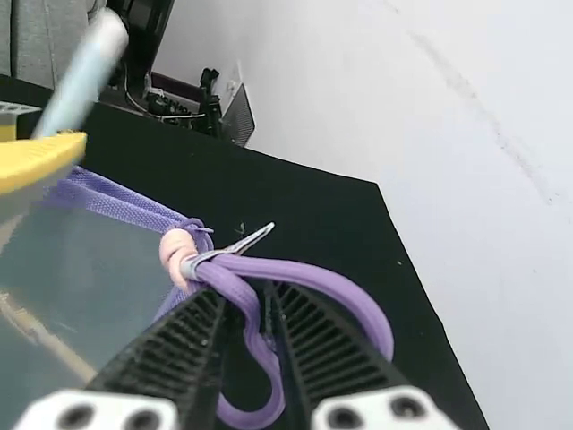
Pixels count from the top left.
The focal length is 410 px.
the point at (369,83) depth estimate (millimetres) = 864
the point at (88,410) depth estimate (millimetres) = 74
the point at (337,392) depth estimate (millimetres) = 86
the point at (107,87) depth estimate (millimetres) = 1742
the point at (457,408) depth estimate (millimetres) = 497
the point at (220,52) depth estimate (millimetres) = 1778
